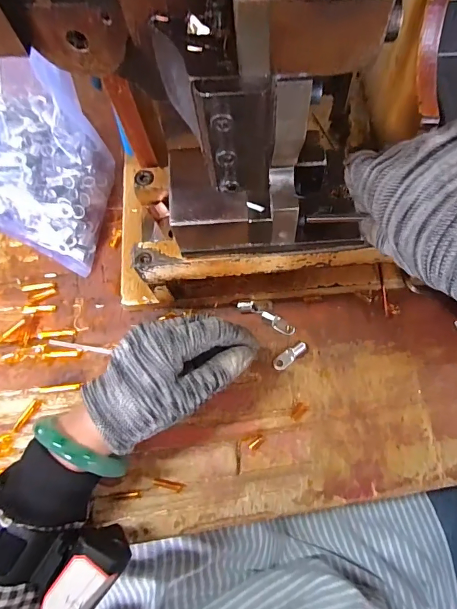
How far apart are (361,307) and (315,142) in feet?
0.511

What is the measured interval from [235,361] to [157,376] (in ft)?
0.176

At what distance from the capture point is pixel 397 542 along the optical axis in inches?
17.09

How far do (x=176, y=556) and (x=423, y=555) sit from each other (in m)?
0.284

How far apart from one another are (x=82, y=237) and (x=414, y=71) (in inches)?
12.39

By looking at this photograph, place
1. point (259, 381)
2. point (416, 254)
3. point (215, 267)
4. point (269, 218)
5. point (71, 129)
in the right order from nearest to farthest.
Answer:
point (416, 254) < point (269, 218) < point (215, 267) < point (259, 381) < point (71, 129)

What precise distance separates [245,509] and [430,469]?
152 mm

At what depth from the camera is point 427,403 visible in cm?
31.2

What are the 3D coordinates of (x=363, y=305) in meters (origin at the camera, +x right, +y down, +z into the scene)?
(0.127, 0.002, 0.348)

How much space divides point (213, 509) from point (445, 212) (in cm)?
26.7

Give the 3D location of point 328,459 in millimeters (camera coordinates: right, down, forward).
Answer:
(83, 128, 304)

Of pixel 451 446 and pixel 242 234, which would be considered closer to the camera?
pixel 242 234

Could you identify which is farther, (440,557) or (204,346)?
(440,557)

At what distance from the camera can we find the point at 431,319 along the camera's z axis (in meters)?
0.335

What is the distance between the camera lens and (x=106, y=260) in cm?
38.9

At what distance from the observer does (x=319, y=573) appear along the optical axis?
368 mm

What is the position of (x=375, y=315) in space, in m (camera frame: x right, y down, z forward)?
(0.138, 0.012, 0.344)

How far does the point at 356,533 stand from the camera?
0.447 m

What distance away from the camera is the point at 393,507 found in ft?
1.569

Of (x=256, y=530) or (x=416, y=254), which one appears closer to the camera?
(x=416, y=254)

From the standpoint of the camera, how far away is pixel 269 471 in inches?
12.01

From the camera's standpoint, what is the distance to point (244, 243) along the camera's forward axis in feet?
0.893

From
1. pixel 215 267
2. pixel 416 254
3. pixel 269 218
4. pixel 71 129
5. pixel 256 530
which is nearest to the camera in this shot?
pixel 416 254
